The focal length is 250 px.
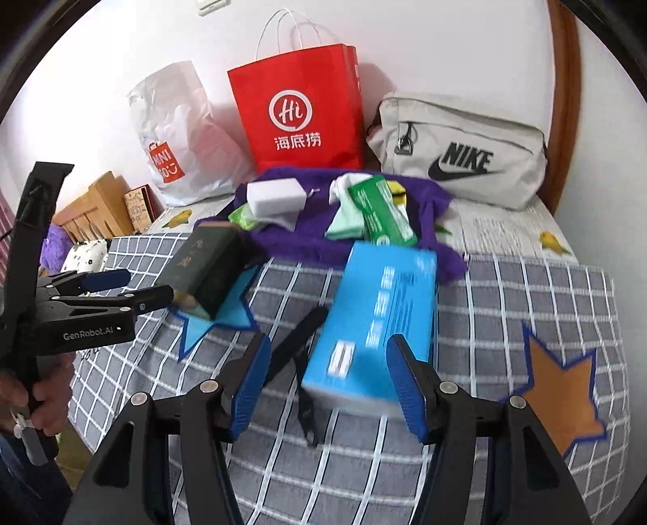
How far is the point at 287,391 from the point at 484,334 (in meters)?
0.207

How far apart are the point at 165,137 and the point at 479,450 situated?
651 mm

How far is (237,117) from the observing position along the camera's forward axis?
50.9cm

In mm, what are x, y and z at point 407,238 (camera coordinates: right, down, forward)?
(94, -43, 284)

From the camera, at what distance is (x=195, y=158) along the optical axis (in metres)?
0.406

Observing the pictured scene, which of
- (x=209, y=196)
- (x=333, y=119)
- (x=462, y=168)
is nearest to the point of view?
(x=462, y=168)

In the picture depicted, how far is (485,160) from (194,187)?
570 mm

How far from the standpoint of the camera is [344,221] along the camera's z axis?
0.324 metres

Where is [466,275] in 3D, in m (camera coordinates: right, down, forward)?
(0.167, 0.001, 0.270)

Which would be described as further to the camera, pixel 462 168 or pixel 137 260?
pixel 137 260

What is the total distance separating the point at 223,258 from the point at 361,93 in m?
0.450

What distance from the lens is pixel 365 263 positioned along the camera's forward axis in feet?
0.768

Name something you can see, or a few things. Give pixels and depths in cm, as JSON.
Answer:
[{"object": "blue box", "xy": [376, 319], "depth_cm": 18.9}, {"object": "black strap", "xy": [295, 347], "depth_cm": 24.8}]

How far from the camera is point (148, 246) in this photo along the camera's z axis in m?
0.403

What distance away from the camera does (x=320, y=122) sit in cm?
39.1

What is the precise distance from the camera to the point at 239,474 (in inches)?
6.29

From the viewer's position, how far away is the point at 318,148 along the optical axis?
43.3 cm

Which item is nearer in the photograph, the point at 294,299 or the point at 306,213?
the point at 294,299
